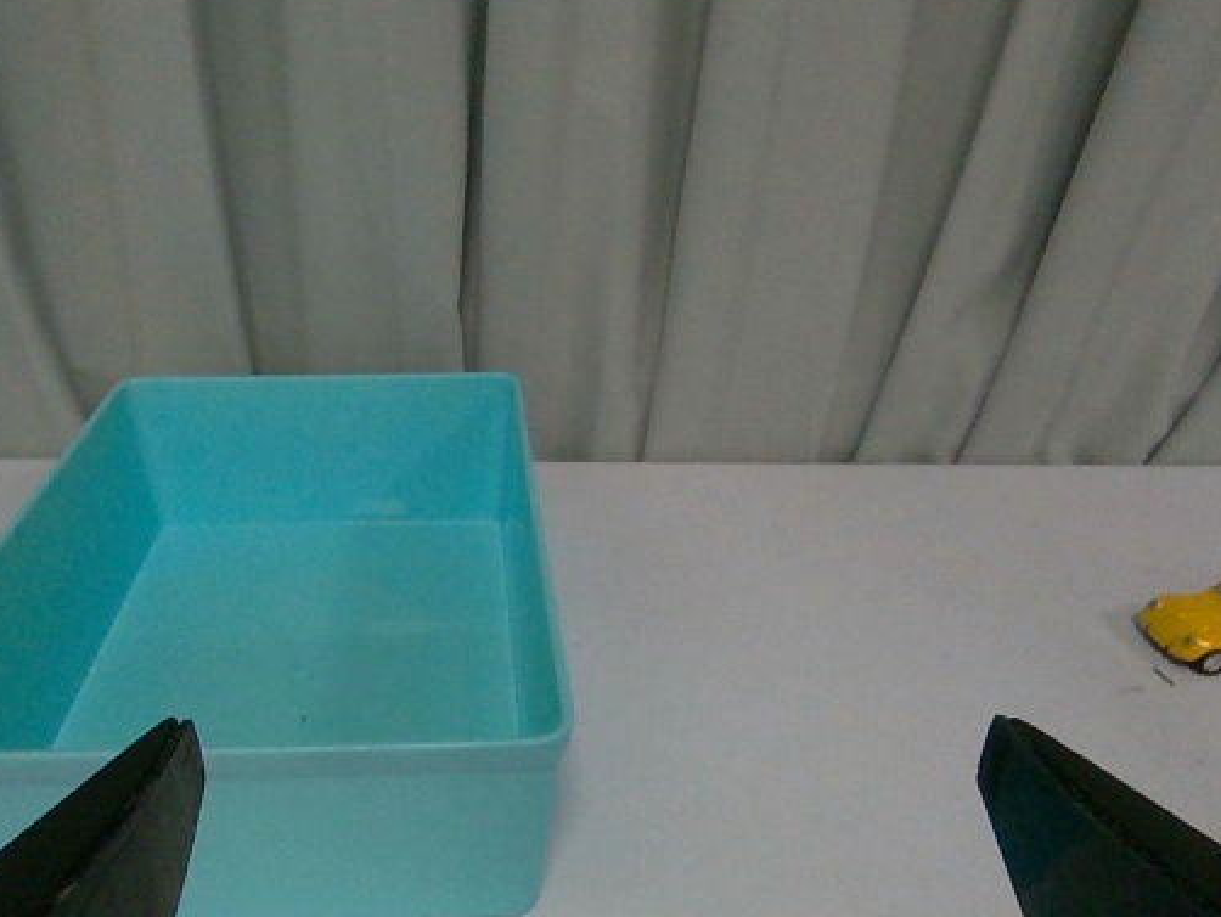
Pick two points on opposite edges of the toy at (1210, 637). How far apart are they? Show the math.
Actual size ≈ 4.3 cm
Edges: (1200, 592), (1218, 673)
Size in pixels = √((1218 - 1200)² + (673 - 592)²) = 83 px
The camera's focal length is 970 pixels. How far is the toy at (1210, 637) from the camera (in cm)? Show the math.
Depth = focal length · actual size / size in pixels = 970 · 4.3 / 83 = 50.3 cm
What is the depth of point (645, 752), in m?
0.453
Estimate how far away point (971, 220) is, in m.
0.581
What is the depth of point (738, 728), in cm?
46.7
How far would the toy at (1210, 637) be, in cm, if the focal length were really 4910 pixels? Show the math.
Depth = focal length · actual size / size in pixels = 4910 · 4.3 / 83 = 254.4 cm
